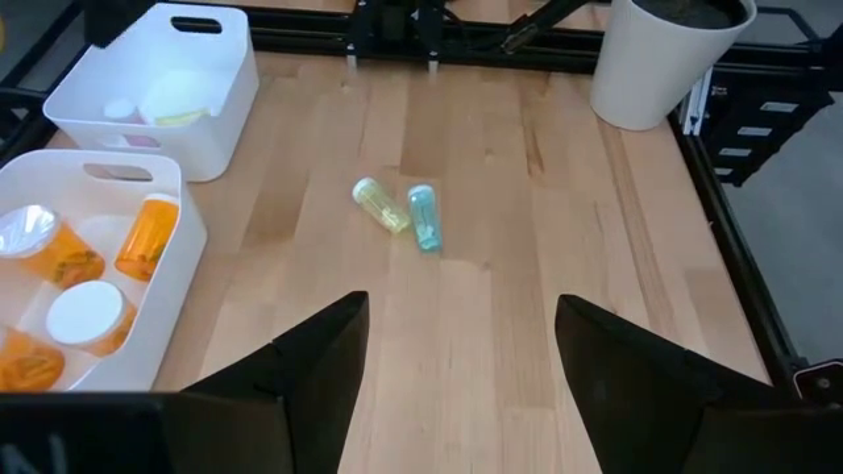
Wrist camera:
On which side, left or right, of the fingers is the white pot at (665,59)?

right

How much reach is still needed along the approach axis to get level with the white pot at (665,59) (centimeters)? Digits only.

37.4

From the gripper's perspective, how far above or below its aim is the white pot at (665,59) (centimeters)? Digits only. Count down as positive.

-8.3

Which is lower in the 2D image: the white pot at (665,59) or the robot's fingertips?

the robot's fingertips

